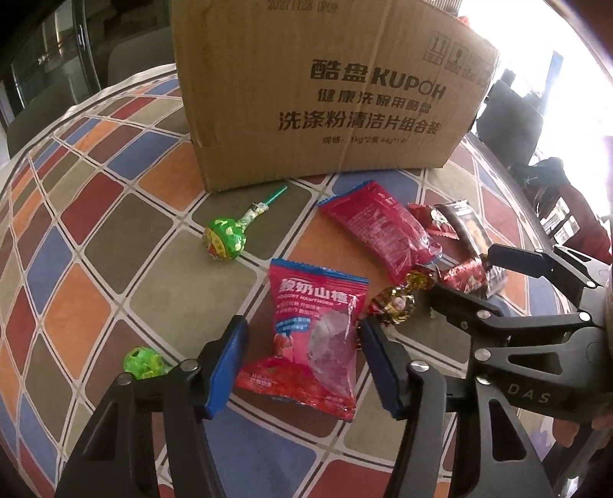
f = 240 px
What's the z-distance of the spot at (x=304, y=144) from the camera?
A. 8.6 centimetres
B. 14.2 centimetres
B
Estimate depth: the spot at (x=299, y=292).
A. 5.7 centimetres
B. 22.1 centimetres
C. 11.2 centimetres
C
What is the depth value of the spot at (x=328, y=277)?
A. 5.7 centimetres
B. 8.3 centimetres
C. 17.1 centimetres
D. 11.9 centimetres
D
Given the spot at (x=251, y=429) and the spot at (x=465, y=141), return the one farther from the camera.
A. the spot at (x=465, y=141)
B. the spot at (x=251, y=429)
A
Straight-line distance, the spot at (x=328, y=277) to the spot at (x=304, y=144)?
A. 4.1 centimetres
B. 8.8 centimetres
B
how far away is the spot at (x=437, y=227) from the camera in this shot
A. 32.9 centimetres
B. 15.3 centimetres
B
